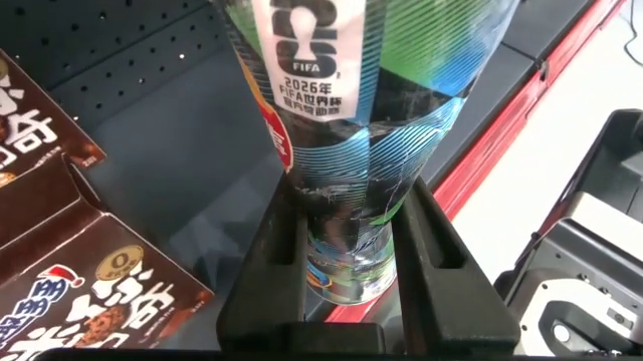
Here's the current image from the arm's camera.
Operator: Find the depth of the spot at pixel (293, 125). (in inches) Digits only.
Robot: 2.5
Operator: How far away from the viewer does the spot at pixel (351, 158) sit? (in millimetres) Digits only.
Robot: 66
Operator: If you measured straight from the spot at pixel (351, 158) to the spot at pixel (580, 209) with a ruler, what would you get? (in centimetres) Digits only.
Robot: 49.7
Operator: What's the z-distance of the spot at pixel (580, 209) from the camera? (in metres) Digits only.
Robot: 0.430
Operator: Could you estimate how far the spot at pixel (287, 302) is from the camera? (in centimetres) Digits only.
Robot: 7.1
